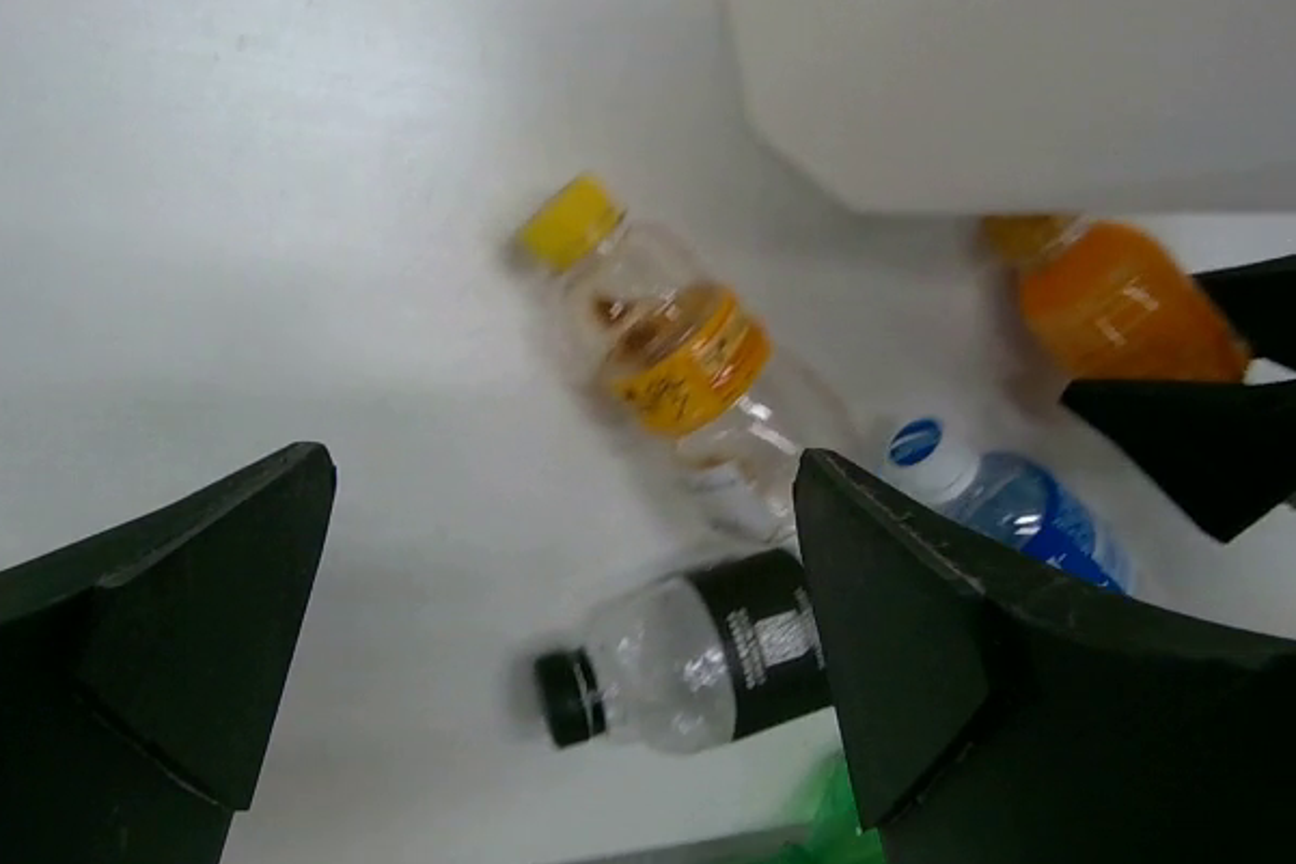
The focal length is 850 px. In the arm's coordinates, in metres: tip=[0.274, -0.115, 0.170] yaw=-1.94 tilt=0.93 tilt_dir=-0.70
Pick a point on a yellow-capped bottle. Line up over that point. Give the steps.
Yellow-capped bottle: at (665, 339)
Going straight down, the gripper lands at: (395, 409)
Offset right in the picture ≈ 0.082 m
Offset up in the picture ≈ 0.024 m
Picture right, in the arm's axes = (cos(yaw), sin(yaw)) = (cos(-1.94), sin(-1.94)) = (-0.361, -0.933)
Picture up, in the arm's axes = (-sin(yaw), cos(yaw)) = (0.933, -0.361)
Move = offset right * picture right + offset up * picture up = 0.082 * (-0.361, -0.933) + 0.024 * (0.933, -0.361) = (-0.007, -0.085) m
New position = tip + move = (0.274, -0.115) + (-0.007, -0.085) = (0.267, -0.200) m
Distance to move = sqrt((-0.007)^2 + (-0.085)^2) = 0.085 m
Lined up already (within 0.02 m)? 0.085 >= 0.02, so no
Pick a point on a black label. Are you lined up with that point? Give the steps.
Black label: at (757, 600)
Going straight down, the gripper lands at: (395, 409)
Offset right in the picture ≈ 0.115 m
Offset up in the picture ≈ -0.066 m
Picture right, in the arm's axes = (cos(yaw), sin(yaw)) = (cos(-1.94), sin(-1.94)) = (-0.361, -0.933)
Picture up, in the arm's axes = (-sin(yaw), cos(yaw)) = (0.933, -0.361)
Move = offset right * picture right + offset up * picture up = 0.115 * (-0.361, -0.933) + (-0.066) * (0.933, -0.361) = (-0.103, -0.083) m
New position = tip + move = (0.274, -0.115) + (-0.103, -0.083) = (0.171, -0.198) m
Distance to move = sqrt((-0.103)^2 + (-0.083)^2) = 0.132 m
Lined up (within 0.02 m)? 0.132 >= 0.02, so no
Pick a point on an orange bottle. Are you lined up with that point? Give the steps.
Orange bottle: at (1111, 307)
Going straight down, the gripper lands at: (395, 409)
Offset right in the picture ≈ 0.294 m
Offset up in the picture ≈ 0.040 m
Picture right, in the arm's axes = (cos(yaw), sin(yaw)) = (cos(-1.94), sin(-1.94)) = (-0.361, -0.933)
Picture up, in the arm's axes = (-sin(yaw), cos(yaw)) = (0.933, -0.361)
Move = offset right * picture right + offset up * picture up = 0.294 * (-0.361, -0.933) + 0.040 * (0.933, -0.361) = (-0.069, -0.289) m
New position = tip + move = (0.274, -0.115) + (-0.069, -0.289) = (0.205, -0.404) m
Distance to move = sqrt((-0.069)^2 + (-0.289)^2) = 0.297 m
Lined up (within 0.02 m)? 0.297 >= 0.02, so no
